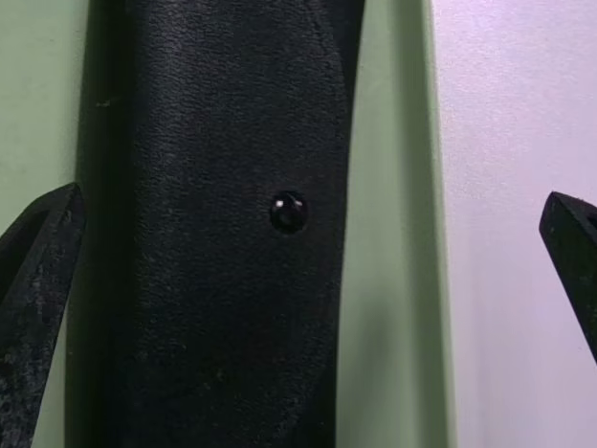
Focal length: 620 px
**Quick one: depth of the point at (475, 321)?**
roughly 19.4 centimetres

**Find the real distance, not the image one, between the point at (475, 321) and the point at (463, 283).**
roughly 1.2 centimetres

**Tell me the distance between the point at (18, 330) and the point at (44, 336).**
roughly 1.3 centimetres

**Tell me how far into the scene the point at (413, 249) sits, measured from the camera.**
roughly 18.8 centimetres

